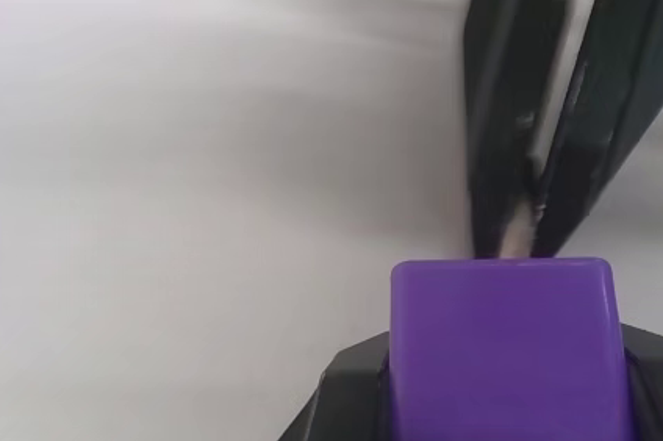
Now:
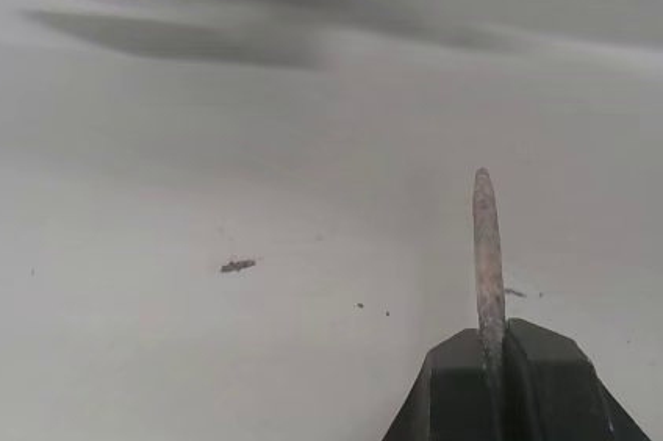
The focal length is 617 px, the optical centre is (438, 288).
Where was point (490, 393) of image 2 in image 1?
on the gripper
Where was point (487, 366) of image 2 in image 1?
on the gripper
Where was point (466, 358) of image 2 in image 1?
on the gripper
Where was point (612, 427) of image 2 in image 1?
on the gripper
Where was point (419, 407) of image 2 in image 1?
on the gripper
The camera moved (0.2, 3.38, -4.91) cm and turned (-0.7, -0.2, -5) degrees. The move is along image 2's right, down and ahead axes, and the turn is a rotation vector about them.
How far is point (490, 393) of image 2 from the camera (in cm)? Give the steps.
Same point in image 1: it moves with the camera, so can't triangulate
Depth by eye ≈ 7.4 cm
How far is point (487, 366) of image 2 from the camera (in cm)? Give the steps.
Same point in image 1: it moves with the camera, so can't triangulate
Depth by eye ≈ 8.1 cm
